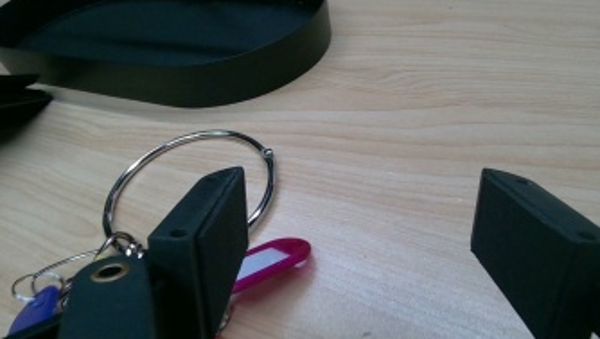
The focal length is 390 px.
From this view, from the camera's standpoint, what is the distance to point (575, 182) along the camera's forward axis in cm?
16.0

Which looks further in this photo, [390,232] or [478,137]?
[478,137]

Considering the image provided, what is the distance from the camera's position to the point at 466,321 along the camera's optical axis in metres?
0.128

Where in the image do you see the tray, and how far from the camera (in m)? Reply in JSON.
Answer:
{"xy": [171, 83], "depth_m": 0.239}

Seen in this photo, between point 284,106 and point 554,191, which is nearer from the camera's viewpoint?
point 554,191

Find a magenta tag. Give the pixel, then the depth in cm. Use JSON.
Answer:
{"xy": [273, 262], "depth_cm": 14.3}

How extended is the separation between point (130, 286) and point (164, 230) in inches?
0.46

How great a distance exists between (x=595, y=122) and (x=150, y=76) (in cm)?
24.5

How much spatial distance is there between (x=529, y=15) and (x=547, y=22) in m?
0.015

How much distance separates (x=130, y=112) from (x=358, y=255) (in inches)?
7.17

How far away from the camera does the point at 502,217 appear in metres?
0.082

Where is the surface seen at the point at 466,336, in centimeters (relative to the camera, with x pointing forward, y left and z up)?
(12.5, -5.6, -5.6)

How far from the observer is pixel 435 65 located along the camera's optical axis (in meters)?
0.239

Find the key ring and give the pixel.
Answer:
(257, 192)

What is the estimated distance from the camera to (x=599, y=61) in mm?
215

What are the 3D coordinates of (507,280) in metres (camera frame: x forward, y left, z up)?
(0.080, -0.045, -0.024)

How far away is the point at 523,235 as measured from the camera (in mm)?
75

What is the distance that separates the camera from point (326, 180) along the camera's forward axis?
187 mm

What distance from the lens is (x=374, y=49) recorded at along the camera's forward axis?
264mm

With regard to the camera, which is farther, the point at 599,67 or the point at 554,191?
the point at 599,67
